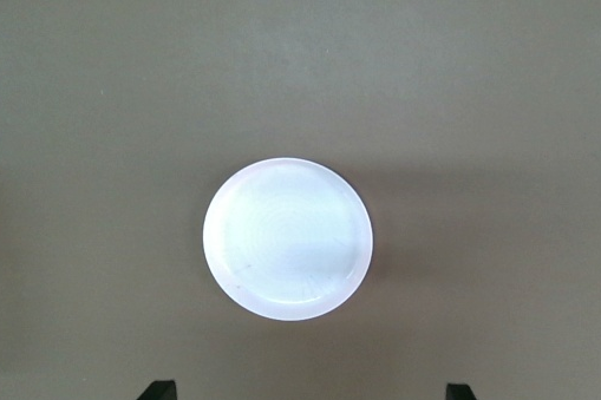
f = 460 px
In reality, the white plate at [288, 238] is 7.3 inches wide.
